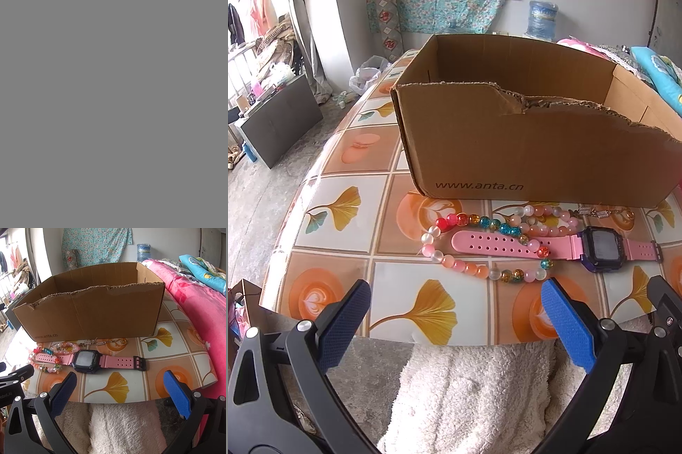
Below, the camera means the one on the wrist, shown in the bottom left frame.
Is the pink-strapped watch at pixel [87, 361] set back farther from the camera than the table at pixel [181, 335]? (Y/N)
N
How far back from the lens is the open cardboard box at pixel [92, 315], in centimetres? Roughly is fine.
17 centimetres
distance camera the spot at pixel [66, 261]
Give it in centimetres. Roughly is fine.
149 centimetres
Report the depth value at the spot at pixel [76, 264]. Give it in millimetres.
1583 millimetres
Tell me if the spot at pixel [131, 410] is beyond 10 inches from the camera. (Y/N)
N
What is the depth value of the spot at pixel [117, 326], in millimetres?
192 millimetres
